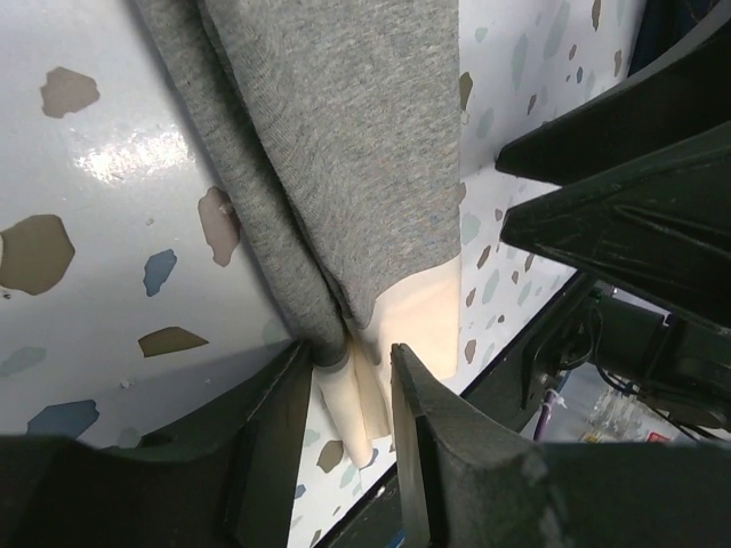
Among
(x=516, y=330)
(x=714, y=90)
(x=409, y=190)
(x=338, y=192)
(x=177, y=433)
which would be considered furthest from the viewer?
(x=516, y=330)

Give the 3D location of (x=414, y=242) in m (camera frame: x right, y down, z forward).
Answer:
(0.015, -0.013, 0.163)

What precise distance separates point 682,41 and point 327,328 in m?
0.181

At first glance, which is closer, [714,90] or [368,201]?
[368,201]

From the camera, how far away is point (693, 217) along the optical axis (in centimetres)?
13.4

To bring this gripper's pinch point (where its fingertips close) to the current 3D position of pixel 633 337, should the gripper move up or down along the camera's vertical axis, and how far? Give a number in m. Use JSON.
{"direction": "down", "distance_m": 0.023}

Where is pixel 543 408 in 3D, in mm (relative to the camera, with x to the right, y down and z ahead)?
(167, 128, 434)

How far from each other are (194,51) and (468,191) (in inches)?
5.42

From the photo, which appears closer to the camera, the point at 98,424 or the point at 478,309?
the point at 98,424

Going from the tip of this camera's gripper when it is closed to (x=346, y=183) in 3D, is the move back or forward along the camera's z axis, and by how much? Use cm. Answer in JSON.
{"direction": "back", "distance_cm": 2.2}

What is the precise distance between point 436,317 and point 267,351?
84 mm

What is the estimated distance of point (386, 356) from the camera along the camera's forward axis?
0.175 meters

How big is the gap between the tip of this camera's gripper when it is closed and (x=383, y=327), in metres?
0.025

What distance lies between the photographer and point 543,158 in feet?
0.656

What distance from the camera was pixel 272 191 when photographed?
108mm

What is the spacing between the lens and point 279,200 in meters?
0.111

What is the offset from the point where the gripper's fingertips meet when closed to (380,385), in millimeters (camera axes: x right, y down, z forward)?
(11, 19, 31)

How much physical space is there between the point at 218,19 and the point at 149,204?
0.041 metres

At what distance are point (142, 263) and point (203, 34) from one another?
5.1cm

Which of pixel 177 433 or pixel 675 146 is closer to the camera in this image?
pixel 177 433

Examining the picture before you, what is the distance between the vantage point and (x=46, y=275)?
0.288 feet

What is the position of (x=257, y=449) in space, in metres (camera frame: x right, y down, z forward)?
(-0.020, 0.030, 0.078)

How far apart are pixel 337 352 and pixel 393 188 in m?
0.058

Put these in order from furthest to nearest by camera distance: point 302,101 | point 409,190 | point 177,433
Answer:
point 409,190 > point 302,101 > point 177,433

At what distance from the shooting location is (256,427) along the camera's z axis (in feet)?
0.260

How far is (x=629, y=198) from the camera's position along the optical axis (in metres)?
0.137

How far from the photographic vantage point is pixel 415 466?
0.250ft
